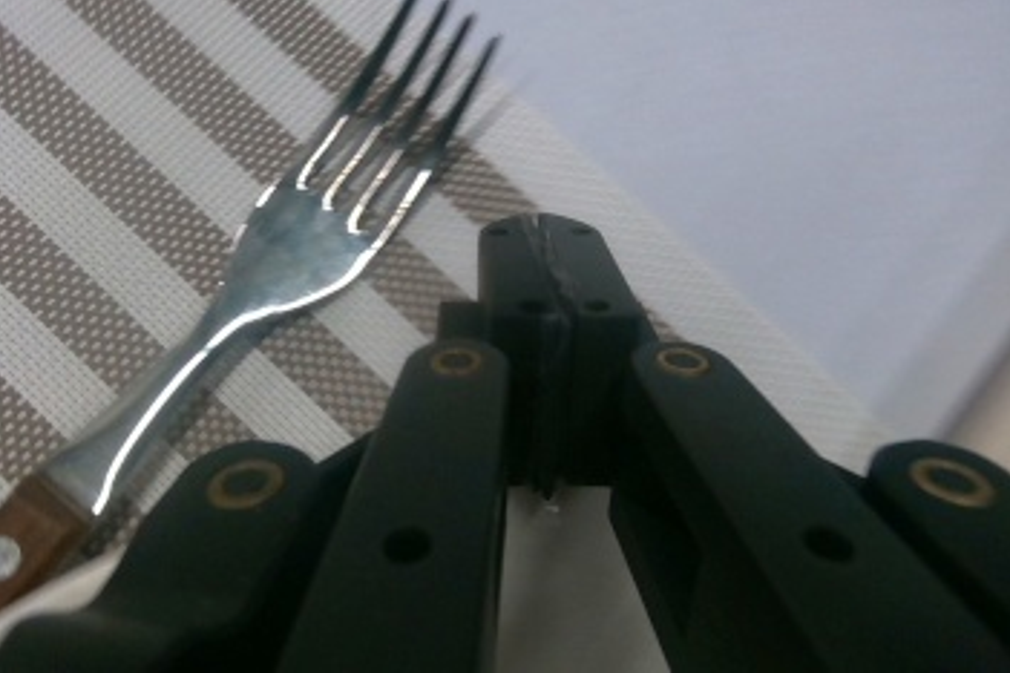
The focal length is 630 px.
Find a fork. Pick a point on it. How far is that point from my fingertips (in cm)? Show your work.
Where the fingertips would meet: at (519, 301), depth ≈ 10.8 cm
Fork: at (329, 214), depth ≈ 12.3 cm
Ahead = object depth − fingertip depth = 12.3 − 10.8 = 1.5 cm
Right of the fingertips ≈ -3.7 cm
Down from the fingertips ≈ -1.8 cm
Total distance = √(ahead² + right² + down²) = √(1.5² + (-3.7)² + (-1.8)²) = 4.4 cm
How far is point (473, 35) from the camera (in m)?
0.134
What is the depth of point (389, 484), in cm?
6.0
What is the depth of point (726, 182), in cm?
13.2
